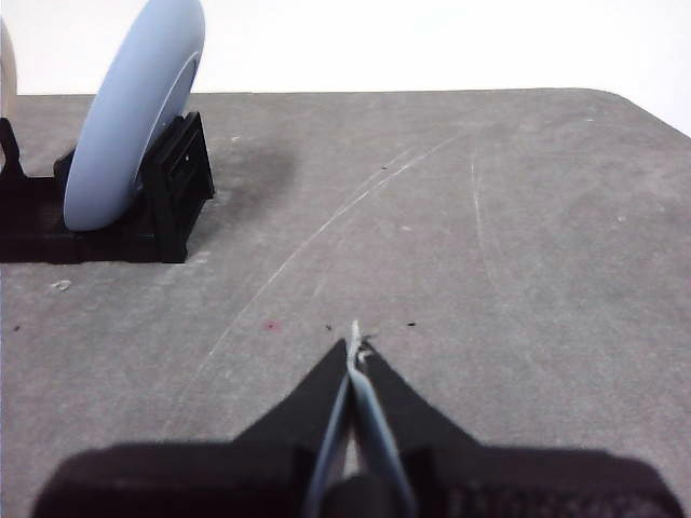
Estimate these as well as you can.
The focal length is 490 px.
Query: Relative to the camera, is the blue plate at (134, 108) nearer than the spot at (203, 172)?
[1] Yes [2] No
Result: 1
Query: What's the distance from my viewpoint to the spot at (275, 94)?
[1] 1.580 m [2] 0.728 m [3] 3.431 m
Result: 2
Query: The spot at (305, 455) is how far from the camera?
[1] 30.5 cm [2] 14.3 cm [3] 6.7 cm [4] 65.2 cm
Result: 3
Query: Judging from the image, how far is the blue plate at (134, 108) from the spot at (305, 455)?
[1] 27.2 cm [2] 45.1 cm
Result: 1
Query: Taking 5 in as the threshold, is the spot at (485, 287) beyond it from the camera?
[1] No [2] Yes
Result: 2
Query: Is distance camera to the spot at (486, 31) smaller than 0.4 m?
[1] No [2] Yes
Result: 1
